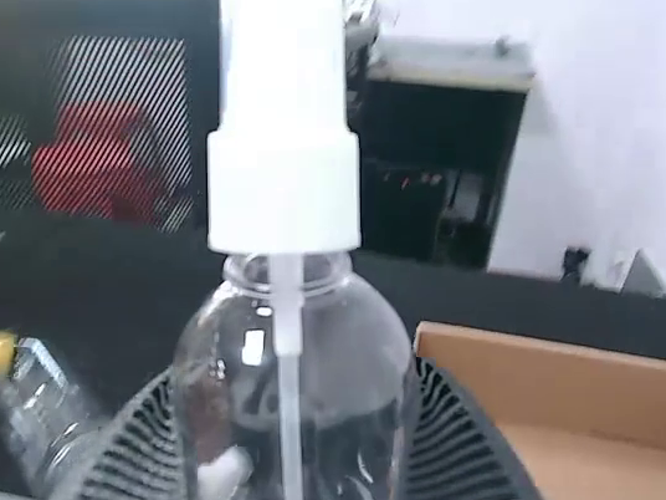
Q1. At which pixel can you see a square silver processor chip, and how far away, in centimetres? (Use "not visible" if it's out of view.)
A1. not visible

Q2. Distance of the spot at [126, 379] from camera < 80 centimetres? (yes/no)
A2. yes

